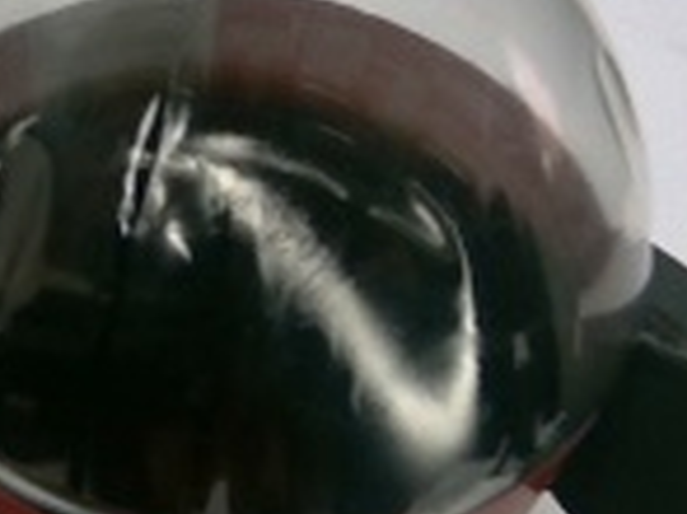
Along the camera's viewing axis, the cola bottle at (240, 362) is 3in out.
Seen from the camera, the surface at (35, 212) lies at a depth of 3in.
In camera coordinates, the surface at (427, 385) has a depth of 3in.
The depth of the surface at (670, 380) is 4in.
In camera coordinates, the surface at (581, 338) has a depth of 3in.
The estimated depth of the surface at (436, 460) from the camera is 3in.
The z-distance from the camera to the surface at (422, 203) is 3in.
